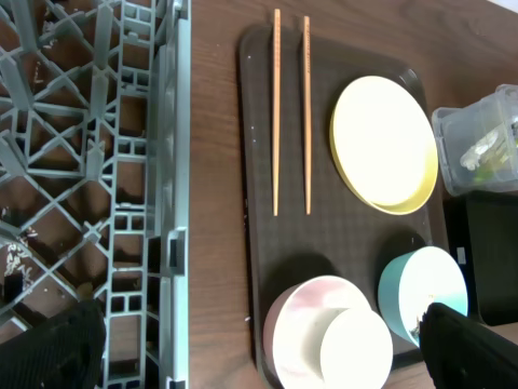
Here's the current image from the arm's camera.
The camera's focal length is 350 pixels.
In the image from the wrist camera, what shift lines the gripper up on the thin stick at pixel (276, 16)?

1.5 cm right, then 7.9 cm up

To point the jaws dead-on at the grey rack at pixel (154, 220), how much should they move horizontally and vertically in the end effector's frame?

8.7 cm left, then 7.1 cm down

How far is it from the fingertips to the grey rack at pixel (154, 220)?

20.7 cm

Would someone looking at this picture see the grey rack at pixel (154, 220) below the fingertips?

no

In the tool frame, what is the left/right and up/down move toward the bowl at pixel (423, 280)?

19.5 cm right, then 20.9 cm down

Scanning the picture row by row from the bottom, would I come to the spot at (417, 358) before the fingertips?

yes

